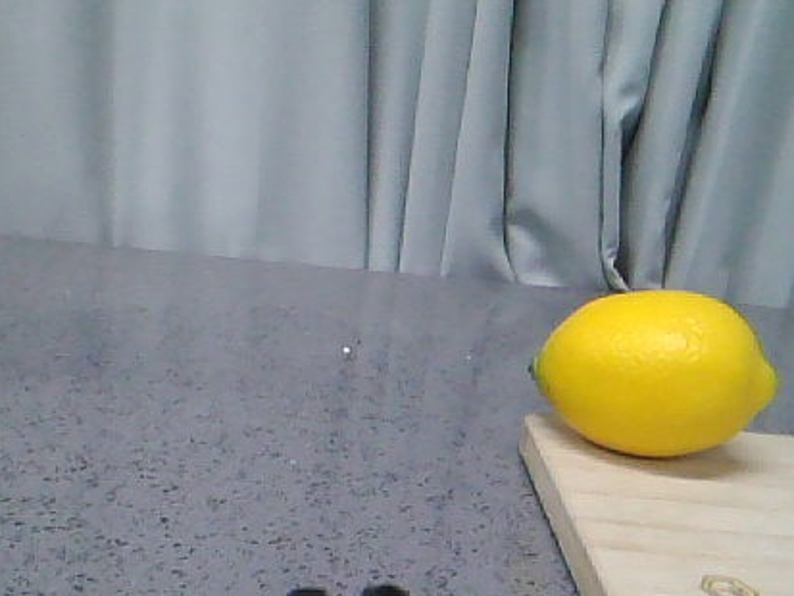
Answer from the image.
Q1. how wide the lemon is?
A1. 3 inches

